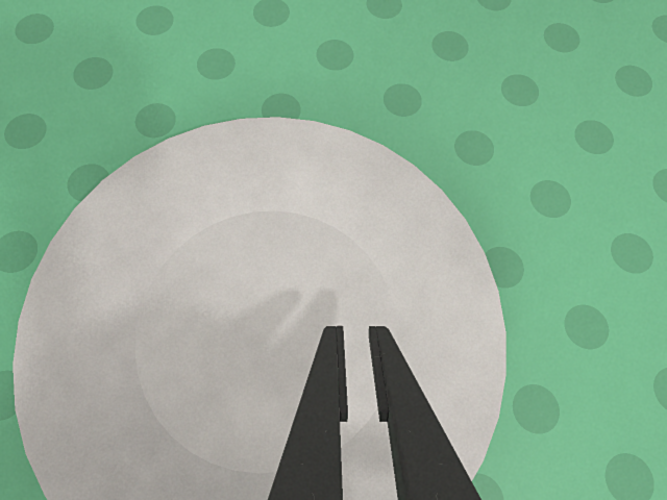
Prompt: Of the surface at x=90, y=281 and the surface at x=322, y=113, which has the smaller depth? Format: JSON
Response: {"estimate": "surface at x=90, y=281"}

Prompt: Of the plate at pixel x=238, y=313 and the surface at x=586, y=53, which has the smaller depth? Format: JSON
Response: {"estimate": "plate at pixel x=238, y=313"}

Prompt: Of the surface at x=469, y=406 and the surface at x=275, y=177, which has the smaller depth? Format: JSON
Response: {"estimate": "surface at x=469, y=406"}

